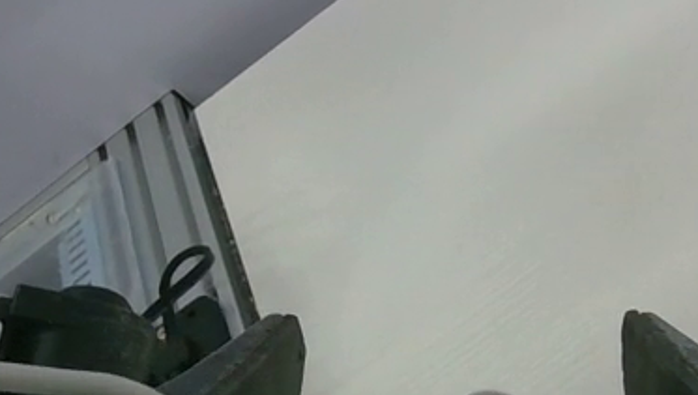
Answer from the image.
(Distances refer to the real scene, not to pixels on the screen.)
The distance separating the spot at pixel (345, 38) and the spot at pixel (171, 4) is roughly 13.8 centimetres.
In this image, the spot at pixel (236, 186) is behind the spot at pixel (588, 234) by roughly 17.2 centimetres.
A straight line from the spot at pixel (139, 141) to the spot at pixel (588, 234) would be 39.2 centimetres long.
